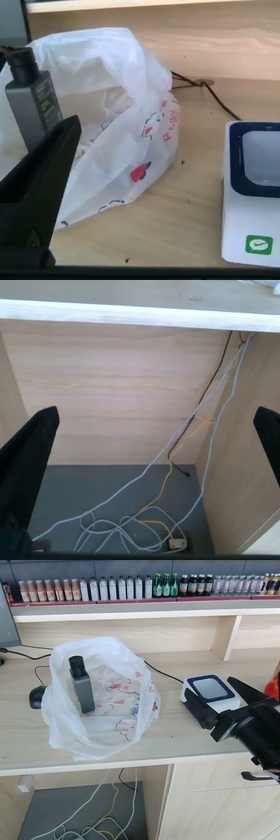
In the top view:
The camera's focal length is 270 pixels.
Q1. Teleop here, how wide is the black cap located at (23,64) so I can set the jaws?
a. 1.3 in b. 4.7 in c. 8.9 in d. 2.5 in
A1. a

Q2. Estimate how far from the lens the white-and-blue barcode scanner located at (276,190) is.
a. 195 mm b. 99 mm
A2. a

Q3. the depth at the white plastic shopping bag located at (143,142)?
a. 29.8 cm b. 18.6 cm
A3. a

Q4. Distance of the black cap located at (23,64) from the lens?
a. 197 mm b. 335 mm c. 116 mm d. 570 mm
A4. b

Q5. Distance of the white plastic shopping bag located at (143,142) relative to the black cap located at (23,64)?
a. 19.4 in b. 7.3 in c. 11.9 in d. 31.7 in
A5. b

